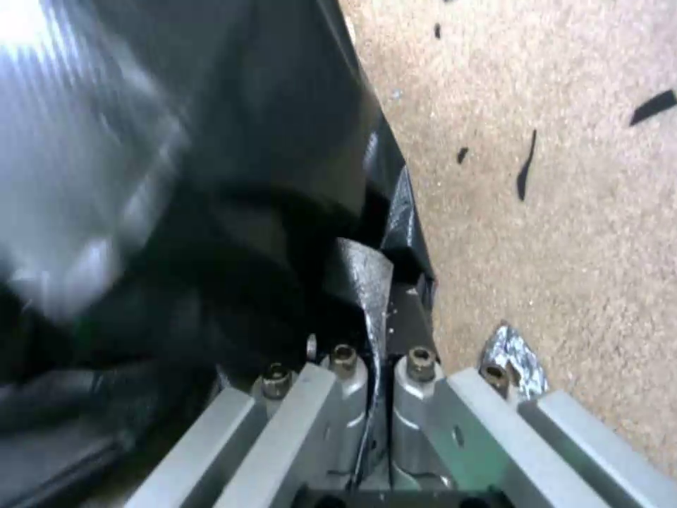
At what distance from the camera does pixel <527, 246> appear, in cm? Roughly 33.6 centimetres from the viewpoint.
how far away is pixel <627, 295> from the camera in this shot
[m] Maybe 0.307 metres.
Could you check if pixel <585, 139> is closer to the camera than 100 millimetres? No.
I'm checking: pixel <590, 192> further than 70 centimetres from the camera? No.
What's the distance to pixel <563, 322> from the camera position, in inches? Approximately 12.6 inches.
